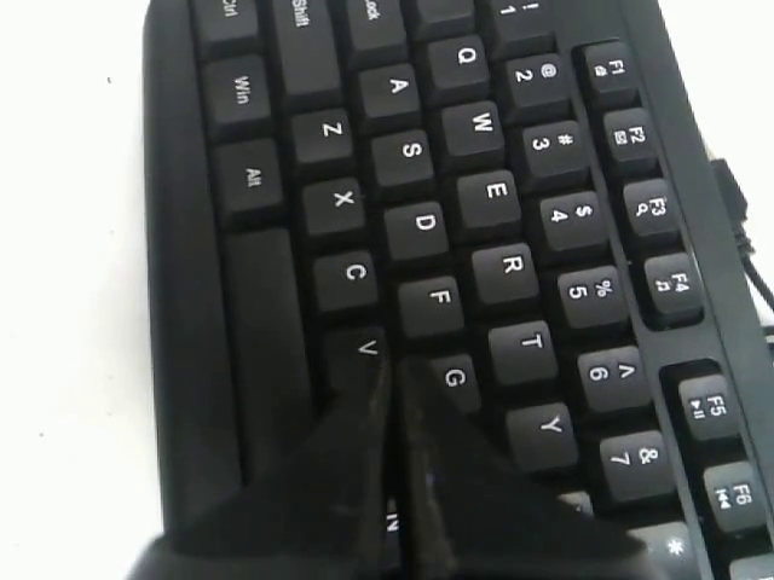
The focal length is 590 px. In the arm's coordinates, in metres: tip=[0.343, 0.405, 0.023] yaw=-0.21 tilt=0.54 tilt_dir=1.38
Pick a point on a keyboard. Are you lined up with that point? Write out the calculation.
Keyboard: at (466, 184)
Where the gripper would land: (393, 427)
Error right in the picture ≈ 0.017 m
Error up in the picture ≈ 0.058 m
Picture right, in the arm's axes = (cos(yaw), sin(yaw)) = (cos(-0.21), sin(-0.21)) = (0.978, -0.208)
Picture up, in the arm's axes = (-sin(yaw), cos(yaw)) = (0.208, 0.978)
Move = error right × picture right + error up × picture up = 0.017 × (0.978, -0.208) + 0.058 × (0.208, 0.978) = (0.029, 0.053) m
Goal = tip + move = (0.343, 0.405) + (0.029, 0.053) = (0.372, 0.458) m
Distance to move = √(0.029² + 0.053²) = 0.060 m
Lined up (within 0.02 m)? 0.060 ≥ 0.02, so no
